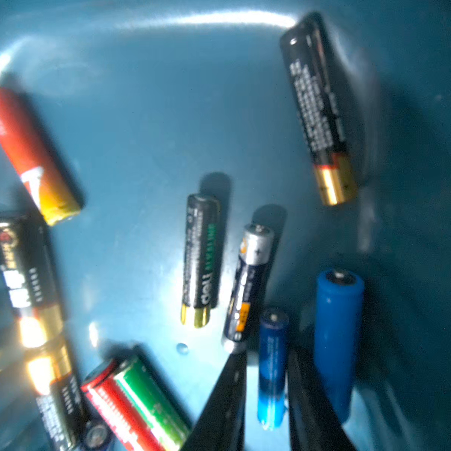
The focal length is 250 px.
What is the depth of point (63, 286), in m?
0.100
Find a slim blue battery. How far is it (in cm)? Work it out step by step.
Position in the image: (272, 374)
Edges: (269, 430), (275, 308)
Apparent size = √((275 - 269)² + (430 - 308)²) = 122 px
Real size ≈ 4.3 cm
Distance = focal length · real size / apparent size = 250 · 4.3 / 122 = 8.8 cm
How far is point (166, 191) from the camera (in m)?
0.084
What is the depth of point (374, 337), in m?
0.082
